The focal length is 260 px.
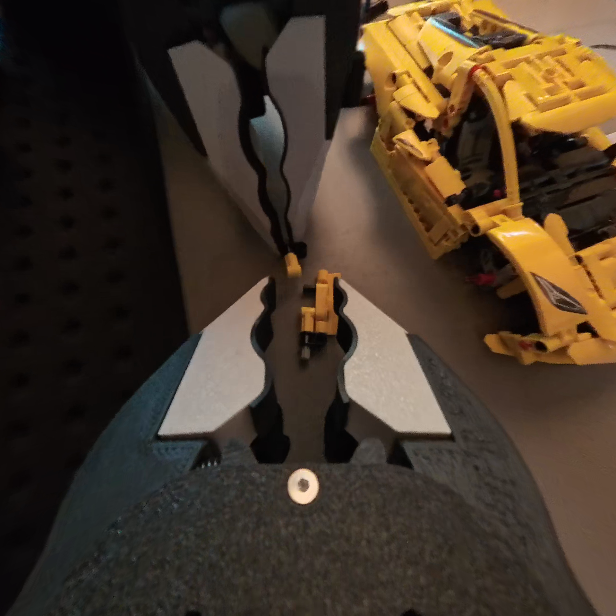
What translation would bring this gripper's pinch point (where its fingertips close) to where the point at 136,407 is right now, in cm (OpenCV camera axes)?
(-4.5, 4.2, -8.4)

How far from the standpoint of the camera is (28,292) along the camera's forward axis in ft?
0.449

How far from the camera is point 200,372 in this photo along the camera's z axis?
0.079 meters

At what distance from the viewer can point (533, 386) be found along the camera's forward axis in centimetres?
14.9

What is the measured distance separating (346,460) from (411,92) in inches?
8.41

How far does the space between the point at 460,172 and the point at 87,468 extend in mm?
201

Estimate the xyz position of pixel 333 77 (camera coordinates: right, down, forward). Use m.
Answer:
(0.011, -0.097, 0.109)

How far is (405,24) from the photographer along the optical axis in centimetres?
16.9

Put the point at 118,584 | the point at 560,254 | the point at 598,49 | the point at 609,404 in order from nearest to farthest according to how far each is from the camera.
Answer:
the point at 118,584 → the point at 560,254 → the point at 609,404 → the point at 598,49

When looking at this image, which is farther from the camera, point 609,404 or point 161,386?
point 609,404

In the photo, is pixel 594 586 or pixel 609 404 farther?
pixel 609 404

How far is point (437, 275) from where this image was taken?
17.0 cm

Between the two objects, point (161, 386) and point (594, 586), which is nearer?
point (161, 386)

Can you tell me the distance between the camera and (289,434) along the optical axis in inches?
5.44

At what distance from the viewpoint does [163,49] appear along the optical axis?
105 millimetres

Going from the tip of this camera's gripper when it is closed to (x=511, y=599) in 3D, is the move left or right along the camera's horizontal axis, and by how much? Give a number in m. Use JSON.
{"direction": "right", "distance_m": 0.030}

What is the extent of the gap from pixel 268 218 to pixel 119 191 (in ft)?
0.322

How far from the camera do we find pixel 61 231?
5.86 inches

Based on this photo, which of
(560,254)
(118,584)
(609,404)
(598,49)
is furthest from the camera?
(598,49)

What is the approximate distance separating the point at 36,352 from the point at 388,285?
7.61 inches

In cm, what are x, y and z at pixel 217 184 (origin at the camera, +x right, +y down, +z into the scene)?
(-6.5, -8.9, 18.7)

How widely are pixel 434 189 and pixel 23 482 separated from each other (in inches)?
9.60

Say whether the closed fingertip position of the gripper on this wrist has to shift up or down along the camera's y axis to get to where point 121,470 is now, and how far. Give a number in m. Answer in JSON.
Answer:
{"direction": "down", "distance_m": 0.050}

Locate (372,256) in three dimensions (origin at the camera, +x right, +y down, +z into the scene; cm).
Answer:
(4.3, -3.4, 17.3)

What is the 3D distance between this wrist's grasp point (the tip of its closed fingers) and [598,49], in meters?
0.338

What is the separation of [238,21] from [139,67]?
0.540 feet

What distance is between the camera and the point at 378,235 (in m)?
0.179
